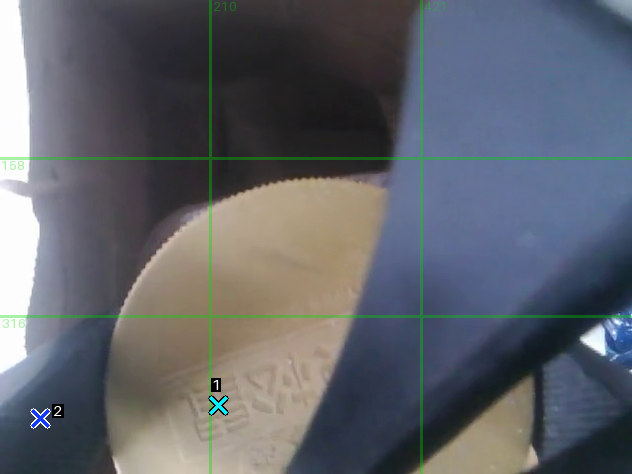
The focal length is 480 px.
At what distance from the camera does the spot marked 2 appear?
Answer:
Approx. 8.1 centimetres
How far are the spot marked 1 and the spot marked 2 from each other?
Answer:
Approx. 3.0 centimetres
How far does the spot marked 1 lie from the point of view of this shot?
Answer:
Approx. 9.4 centimetres
